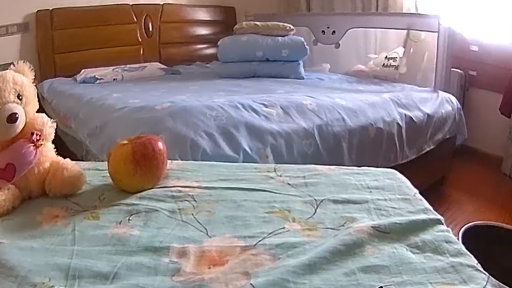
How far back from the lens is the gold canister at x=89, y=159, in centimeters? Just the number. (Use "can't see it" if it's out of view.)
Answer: can't see it
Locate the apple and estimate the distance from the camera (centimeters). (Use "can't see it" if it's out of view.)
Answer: x=137, y=163, 48.3 cm
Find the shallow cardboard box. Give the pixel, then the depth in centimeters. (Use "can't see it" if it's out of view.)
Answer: can't see it
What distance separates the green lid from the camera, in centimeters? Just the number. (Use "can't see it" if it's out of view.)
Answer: can't see it
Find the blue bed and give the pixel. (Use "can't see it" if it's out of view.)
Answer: x=250, y=113
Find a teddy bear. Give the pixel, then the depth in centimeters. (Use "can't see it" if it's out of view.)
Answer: x=11, y=141, 42.4 cm
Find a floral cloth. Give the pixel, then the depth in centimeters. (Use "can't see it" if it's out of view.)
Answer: x=216, y=270, 33.3 cm
